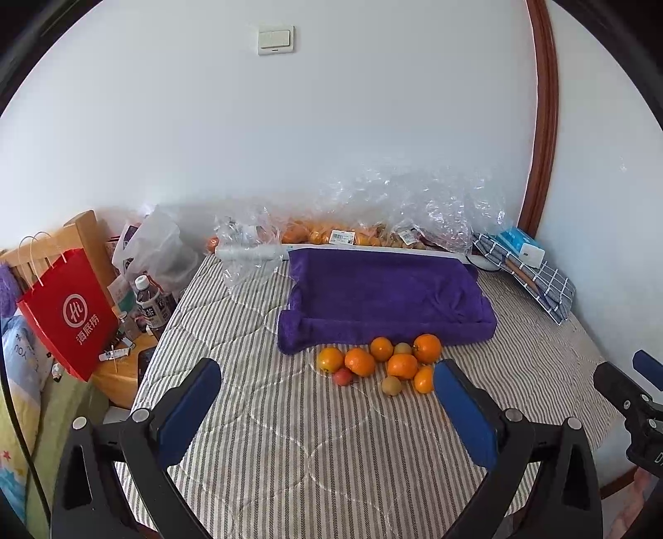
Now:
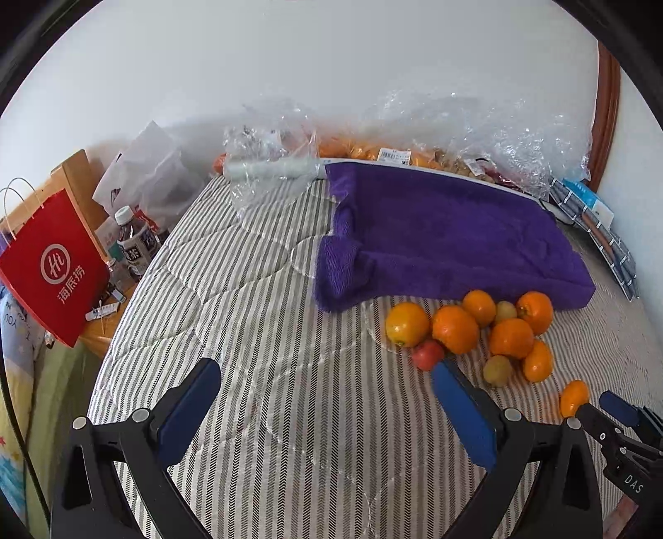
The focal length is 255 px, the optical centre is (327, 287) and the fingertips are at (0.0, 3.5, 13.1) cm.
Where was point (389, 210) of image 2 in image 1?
[331, 285]
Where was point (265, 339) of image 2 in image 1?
[250, 370]
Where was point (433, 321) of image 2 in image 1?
[345, 357]
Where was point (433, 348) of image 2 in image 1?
[345, 373]
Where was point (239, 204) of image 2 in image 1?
[229, 283]
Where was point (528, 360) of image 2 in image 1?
[416, 378]
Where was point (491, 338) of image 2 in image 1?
[387, 365]
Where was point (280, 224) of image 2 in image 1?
[257, 297]
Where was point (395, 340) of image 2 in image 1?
[323, 369]
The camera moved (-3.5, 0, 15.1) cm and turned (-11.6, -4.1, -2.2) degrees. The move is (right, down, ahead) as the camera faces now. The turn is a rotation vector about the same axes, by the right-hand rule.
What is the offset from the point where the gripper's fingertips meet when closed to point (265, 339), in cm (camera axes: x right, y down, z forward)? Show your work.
Match in image 1: (250, 370)
Lens distortion: too large to triangulate
Estimated depth ~ 19.6 cm
Right of the camera ~ -4.9 cm
Down from the camera ~ 4.1 cm
From the fingertips = (right, down, depth) - fingertips = (-4.9, 4.1, 19.6) - (0.0, 3.5, 13.1) = (-4.9, 0.6, 6.5) cm
Between the fingers? no
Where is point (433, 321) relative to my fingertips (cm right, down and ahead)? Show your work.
Match in image 1: (345, 357)
Lens distortion: too large to triangulate
Estimated depth ~ 17.8 cm
Right of the camera ~ 7.9 cm
Down from the camera ~ 2.5 cm
From the fingertips = (right, down, depth) - fingertips = (7.9, 2.5, 17.8) - (0.0, 3.5, 13.1) = (7.9, -1.0, 4.7) cm
Between the fingers? no
